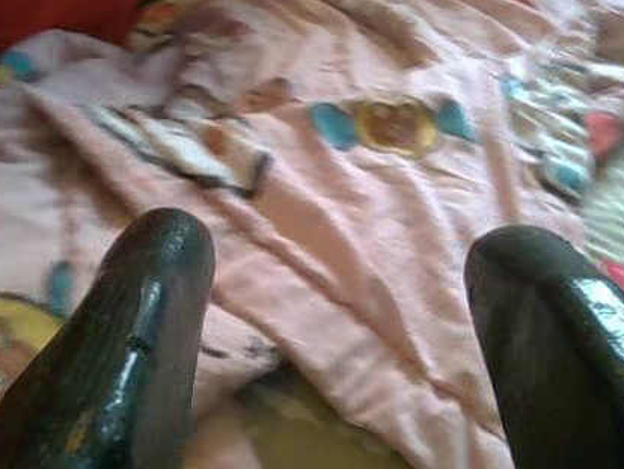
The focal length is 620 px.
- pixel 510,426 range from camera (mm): 90
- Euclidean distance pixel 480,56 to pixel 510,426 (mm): 710
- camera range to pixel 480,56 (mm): 734
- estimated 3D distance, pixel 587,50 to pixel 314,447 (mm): 542
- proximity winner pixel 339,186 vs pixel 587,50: pixel 339,186
